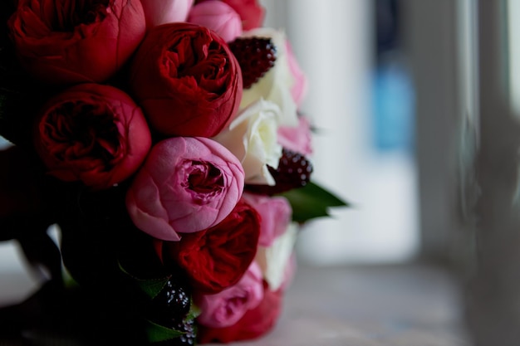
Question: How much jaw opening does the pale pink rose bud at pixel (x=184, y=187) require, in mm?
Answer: 46 millimeters, roughly.

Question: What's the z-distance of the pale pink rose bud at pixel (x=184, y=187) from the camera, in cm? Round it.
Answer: Maybe 32 centimeters.

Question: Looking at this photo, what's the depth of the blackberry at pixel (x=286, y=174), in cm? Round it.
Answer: The blackberry at pixel (x=286, y=174) sits about 37 centimeters away.

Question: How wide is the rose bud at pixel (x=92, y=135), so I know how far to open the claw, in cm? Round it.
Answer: I'd say 4 centimeters.

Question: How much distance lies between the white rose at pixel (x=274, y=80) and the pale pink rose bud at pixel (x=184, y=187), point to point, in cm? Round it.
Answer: It comes to 7 centimeters.

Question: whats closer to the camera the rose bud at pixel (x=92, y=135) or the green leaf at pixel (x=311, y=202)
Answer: Closer: the rose bud

